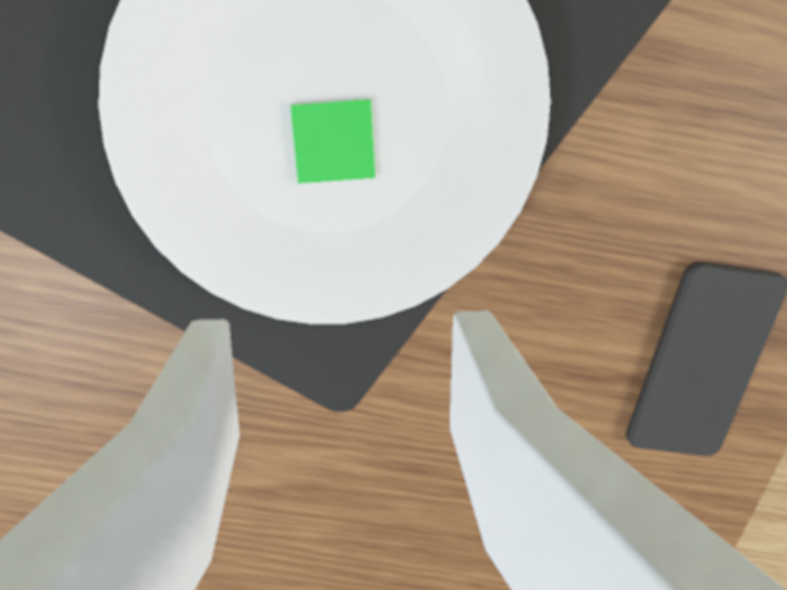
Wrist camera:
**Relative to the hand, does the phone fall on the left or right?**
right

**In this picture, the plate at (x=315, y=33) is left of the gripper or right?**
left

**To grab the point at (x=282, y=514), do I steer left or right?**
left

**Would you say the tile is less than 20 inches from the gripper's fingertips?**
yes

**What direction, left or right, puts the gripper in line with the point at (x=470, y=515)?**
right

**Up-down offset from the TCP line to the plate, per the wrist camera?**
up 2.0 inches

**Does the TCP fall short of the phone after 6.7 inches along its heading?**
yes

